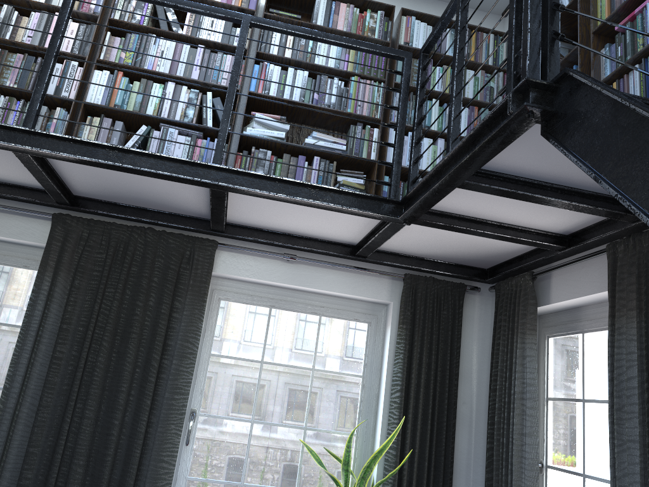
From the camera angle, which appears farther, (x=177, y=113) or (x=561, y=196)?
(x=177, y=113)

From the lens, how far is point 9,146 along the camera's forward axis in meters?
2.42

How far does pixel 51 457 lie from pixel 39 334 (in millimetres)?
627

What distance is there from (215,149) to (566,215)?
163 cm

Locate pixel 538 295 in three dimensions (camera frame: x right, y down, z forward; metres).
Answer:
(1.18, 0.41, 3.11)

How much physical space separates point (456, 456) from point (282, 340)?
1244mm

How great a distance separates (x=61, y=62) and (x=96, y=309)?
1.51 meters

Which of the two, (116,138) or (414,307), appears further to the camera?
(414,307)

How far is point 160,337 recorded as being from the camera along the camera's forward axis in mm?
3082

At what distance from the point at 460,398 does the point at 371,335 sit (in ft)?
2.15

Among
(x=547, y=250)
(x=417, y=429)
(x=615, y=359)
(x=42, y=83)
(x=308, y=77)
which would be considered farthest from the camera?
(x=308, y=77)

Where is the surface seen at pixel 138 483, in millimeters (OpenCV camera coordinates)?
(-971, 1369, 2930)

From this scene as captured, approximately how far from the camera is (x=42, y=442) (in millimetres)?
2867

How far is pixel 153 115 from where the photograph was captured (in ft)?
10.8

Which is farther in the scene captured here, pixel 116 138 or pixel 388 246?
pixel 388 246

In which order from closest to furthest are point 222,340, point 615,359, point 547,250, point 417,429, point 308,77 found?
point 615,359, point 547,250, point 417,429, point 222,340, point 308,77

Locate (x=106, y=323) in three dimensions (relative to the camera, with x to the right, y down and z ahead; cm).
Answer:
(-119, 56, 306)

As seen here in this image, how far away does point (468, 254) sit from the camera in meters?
3.36

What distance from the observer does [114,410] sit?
294cm

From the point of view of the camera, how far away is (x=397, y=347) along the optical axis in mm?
3385

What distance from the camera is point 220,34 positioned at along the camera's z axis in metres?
3.52

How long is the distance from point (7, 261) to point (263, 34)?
207 cm

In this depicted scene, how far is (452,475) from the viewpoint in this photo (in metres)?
3.22
